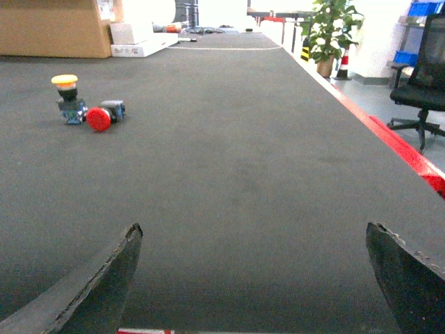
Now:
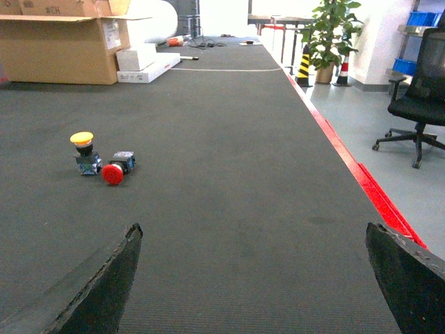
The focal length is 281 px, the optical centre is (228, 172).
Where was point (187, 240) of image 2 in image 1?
[180, 176]
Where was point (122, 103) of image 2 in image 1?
[114, 71]
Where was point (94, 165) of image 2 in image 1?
[79, 112]
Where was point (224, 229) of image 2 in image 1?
[223, 167]
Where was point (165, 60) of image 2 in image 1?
[162, 39]
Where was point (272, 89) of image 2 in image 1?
[273, 61]
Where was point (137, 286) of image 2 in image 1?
[119, 216]
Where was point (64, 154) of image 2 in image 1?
[47, 108]
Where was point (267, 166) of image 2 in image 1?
[270, 118]
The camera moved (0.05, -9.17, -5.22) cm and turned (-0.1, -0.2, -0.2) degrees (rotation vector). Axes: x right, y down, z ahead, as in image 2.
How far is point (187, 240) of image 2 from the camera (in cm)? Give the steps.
Match in image 1: (180, 176)
Lens distortion: small
With the camera's turn undone = (180, 176) rotated by (0.1, 0.2, 0.2) degrees = (181, 175)
Shift in y = 175 - 240 = -65 px
Pixels from centre = 175 - 172 = 3 px
Depth = (focal length * move down - pixels from centre * move ahead) / shift = (281 * (-9.17) - 3 * (-5.22)) / (-65) = (-2576.77 - (-15.66)) / (-65) = -2561.11 / (-65) = 39.4 cm
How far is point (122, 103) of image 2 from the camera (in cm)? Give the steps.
Match in image 1: (114, 71)
Lens distortion: small
With the camera's turn undone = (114, 71) rotated by (0.1, 0.2, 0.2) degrees = (115, 70)
Shift in y = 70 - 103 = -33 px
Pixels from centre = 70 - 172 = -102 px
Depth = (focal length * move down - pixels from centre * move ahead) / shift = (281 * (-9.17) - (-102) * (-5.22)) / (-33) = (-2576.77 - 532.44) / (-33) = -3109.21 / (-33) = 94.2 cm
